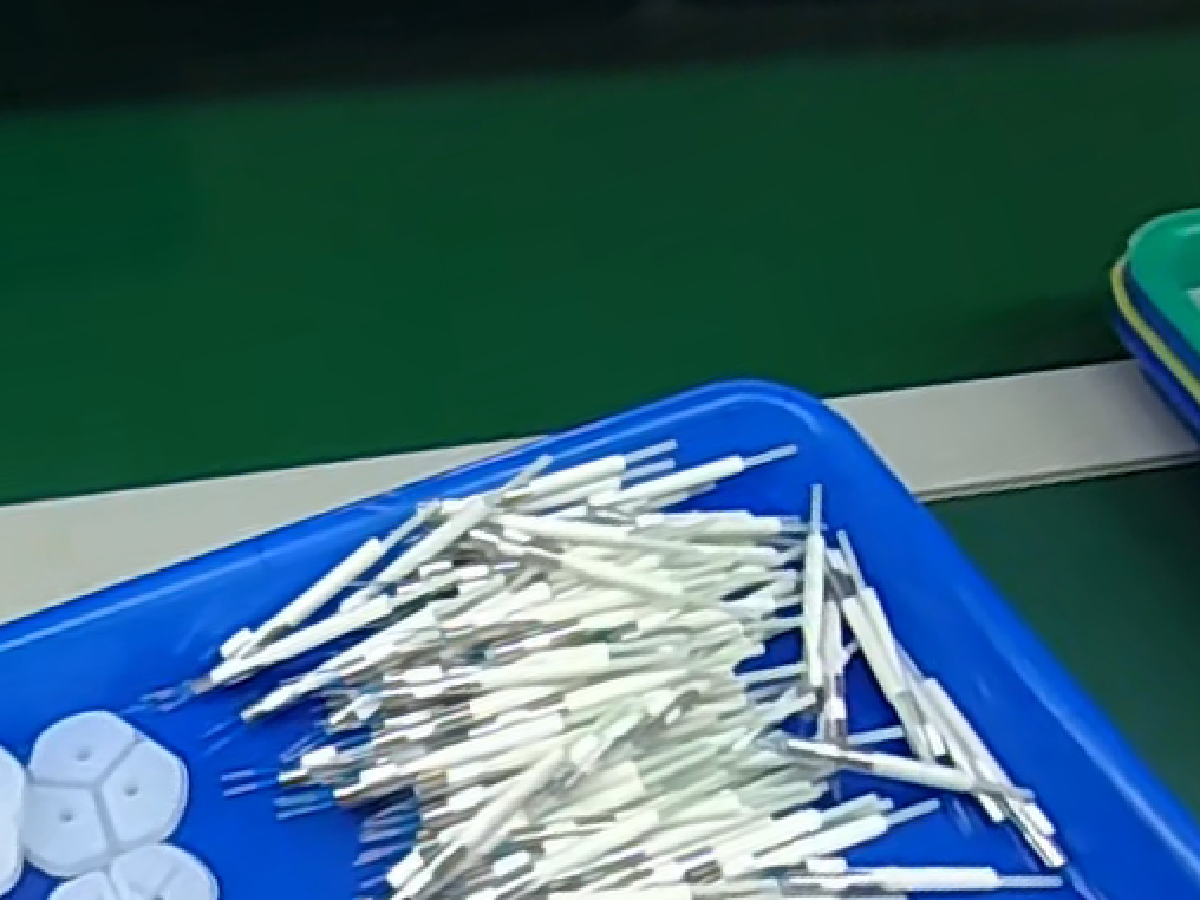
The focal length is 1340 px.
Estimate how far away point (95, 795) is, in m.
0.297
